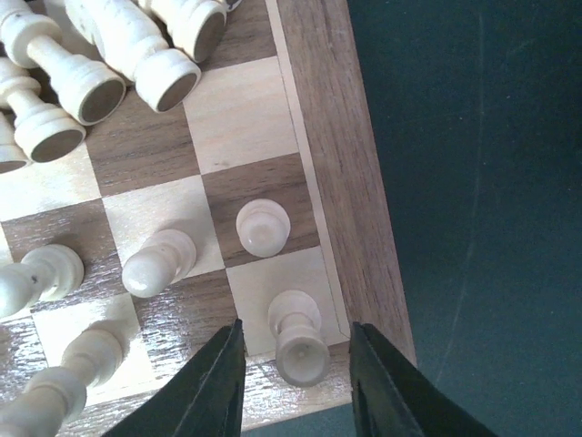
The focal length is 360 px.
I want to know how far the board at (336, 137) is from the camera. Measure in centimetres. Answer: 10.9 centimeters
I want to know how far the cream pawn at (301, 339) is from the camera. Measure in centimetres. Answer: 8.3 centimeters
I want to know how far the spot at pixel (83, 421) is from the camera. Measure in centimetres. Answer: 11.3 centimeters
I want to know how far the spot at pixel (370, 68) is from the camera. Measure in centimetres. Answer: 13.3 centimeters
